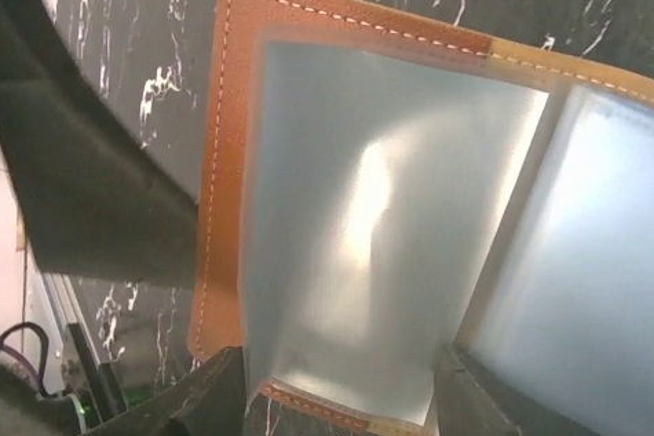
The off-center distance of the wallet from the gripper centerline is 0.036 m right.
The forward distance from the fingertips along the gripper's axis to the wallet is 0.013 m.
